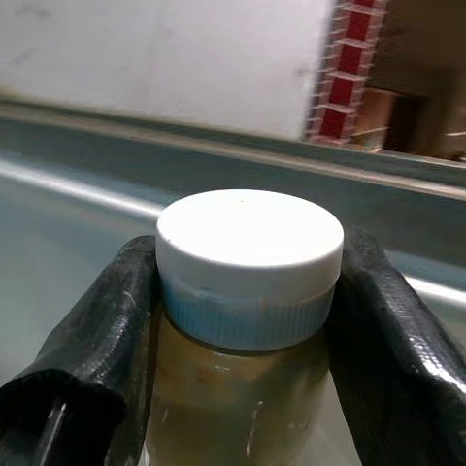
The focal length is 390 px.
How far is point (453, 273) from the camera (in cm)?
12.9
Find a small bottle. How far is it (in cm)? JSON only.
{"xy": [249, 259], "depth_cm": 6.6}
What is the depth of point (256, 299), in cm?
6.6
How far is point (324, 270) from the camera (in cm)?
6.8
